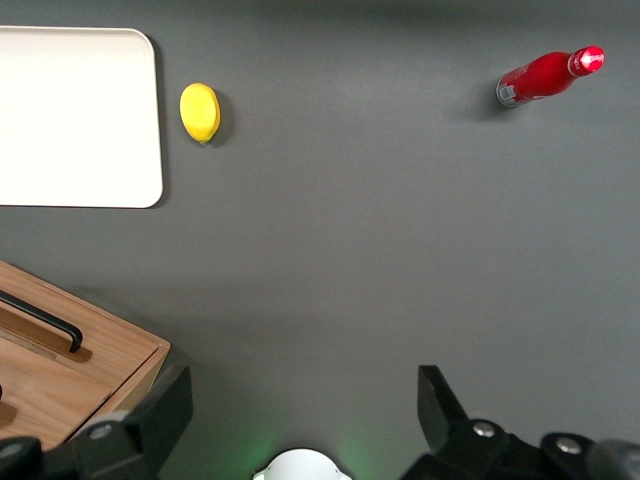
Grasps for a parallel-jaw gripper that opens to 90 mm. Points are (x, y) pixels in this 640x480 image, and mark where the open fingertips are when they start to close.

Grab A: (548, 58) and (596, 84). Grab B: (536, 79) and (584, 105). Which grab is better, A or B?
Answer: A

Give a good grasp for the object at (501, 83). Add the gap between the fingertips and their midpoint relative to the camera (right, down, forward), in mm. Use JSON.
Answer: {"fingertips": [[562, 47], [572, 90]], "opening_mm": 51, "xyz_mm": [286, -202, 450]}

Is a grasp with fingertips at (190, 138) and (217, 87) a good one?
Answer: Yes

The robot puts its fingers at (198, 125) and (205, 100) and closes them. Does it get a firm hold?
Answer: No

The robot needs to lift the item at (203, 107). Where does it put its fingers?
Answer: [[175, 107], [231, 121]]

